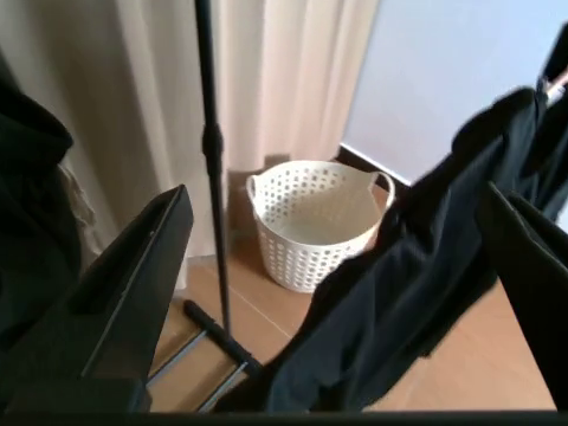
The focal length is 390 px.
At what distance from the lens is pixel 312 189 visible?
56.62 inches

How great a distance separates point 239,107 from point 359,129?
0.771 m

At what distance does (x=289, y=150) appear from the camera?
57.19 inches

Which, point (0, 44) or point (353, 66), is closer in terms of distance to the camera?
point (0, 44)

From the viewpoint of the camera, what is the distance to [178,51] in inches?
32.06

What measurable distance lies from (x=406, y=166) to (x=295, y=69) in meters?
0.691

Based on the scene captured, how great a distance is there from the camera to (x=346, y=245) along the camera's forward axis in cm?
112.6

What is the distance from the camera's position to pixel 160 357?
115.1 centimetres

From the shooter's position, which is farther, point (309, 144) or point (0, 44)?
point (309, 144)

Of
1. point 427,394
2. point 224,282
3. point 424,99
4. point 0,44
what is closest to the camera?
point 0,44

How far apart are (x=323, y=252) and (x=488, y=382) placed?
26.95 inches

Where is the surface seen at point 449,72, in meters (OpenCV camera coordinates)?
(0.556, -0.474, 1.254)

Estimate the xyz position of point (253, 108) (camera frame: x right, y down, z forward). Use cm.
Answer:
(-8.4, -29.5, 108.4)

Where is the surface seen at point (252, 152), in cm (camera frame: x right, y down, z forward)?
(-9.7, -19.2, 121.2)

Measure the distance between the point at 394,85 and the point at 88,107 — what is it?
1.093 metres

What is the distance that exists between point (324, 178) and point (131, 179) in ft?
2.344

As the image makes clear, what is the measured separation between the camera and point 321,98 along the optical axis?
4.572 ft

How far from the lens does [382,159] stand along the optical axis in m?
1.668

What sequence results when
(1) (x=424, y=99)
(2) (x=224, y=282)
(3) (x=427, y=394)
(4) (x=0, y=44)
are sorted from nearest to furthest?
(4) (x=0, y=44) < (2) (x=224, y=282) < (3) (x=427, y=394) < (1) (x=424, y=99)

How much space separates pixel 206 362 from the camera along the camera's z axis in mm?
1157

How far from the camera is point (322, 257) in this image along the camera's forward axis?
114.1cm

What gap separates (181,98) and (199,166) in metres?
0.216
